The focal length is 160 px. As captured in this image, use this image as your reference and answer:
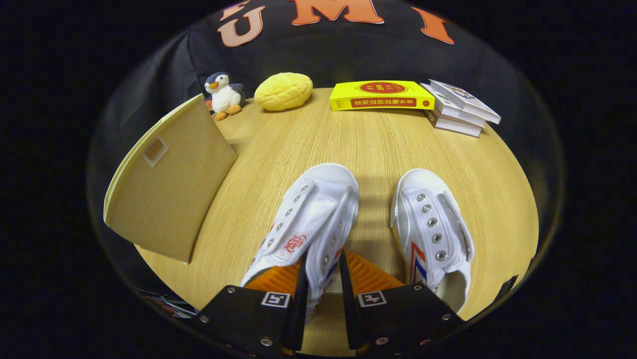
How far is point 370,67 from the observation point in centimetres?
43.5

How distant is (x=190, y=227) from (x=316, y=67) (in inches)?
27.76

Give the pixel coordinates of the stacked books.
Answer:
(460,106)

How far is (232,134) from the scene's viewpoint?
0.37 metres

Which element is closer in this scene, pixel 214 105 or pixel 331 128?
pixel 331 128

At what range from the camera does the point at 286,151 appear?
292 mm

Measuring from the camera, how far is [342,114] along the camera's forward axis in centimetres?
34.9

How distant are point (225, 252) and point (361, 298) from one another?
0.21 m

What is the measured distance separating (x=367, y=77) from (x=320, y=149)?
47.6cm

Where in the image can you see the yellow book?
(381, 95)

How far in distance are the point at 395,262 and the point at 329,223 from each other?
0.11m

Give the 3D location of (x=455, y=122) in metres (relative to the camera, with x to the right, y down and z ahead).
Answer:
(0.316, -0.176, 0.270)

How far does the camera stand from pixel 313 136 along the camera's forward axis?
309 millimetres

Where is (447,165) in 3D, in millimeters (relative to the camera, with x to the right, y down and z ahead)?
(222, -43, 233)

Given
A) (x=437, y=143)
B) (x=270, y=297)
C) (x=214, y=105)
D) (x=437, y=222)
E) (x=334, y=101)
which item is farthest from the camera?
(x=214, y=105)

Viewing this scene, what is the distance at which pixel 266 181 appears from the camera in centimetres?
25.6

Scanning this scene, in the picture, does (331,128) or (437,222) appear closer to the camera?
(437,222)

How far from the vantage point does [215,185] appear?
0.25 metres

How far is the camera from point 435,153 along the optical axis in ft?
0.83
